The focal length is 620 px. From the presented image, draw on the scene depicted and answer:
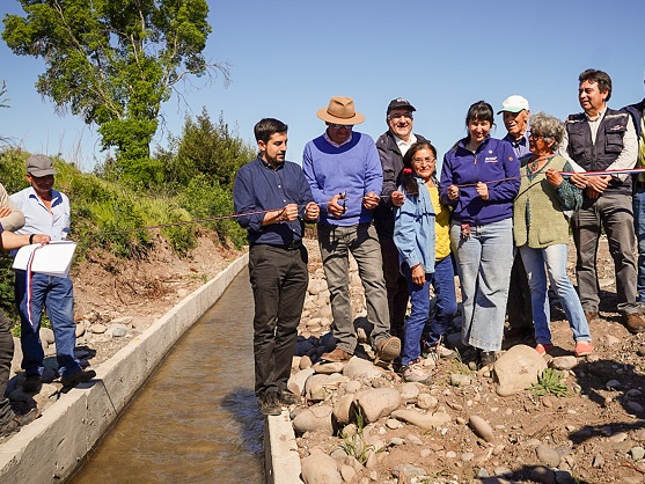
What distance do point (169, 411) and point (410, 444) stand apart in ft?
9.07

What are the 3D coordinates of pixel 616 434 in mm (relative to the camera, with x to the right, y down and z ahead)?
(1701, 1116, 3490)

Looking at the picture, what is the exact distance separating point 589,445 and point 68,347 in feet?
13.5

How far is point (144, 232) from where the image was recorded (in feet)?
41.5

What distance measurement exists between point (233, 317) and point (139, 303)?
1476 mm

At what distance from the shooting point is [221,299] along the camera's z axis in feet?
39.1

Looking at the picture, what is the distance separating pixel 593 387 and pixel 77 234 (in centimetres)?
876

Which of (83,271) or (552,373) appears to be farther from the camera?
(83,271)

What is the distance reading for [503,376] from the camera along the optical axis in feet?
14.4

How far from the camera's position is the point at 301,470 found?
12.1 feet

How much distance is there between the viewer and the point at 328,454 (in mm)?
3993

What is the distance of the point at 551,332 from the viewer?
17.4 feet

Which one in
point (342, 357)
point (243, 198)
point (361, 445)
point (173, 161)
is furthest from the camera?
point (173, 161)

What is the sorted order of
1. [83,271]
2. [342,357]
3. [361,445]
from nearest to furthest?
[361,445] → [342,357] → [83,271]

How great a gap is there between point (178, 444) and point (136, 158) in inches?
854

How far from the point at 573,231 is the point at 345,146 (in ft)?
7.23

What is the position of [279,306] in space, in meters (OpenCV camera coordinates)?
(-0.33, 0.50, 4.81)

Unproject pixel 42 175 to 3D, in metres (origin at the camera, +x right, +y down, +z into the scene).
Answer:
(-2.31, -0.55, 5.28)

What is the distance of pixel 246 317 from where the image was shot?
391 inches

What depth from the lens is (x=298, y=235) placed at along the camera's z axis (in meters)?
4.77

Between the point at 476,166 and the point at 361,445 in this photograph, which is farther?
the point at 476,166

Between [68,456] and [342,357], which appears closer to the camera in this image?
[68,456]

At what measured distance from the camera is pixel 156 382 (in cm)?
672
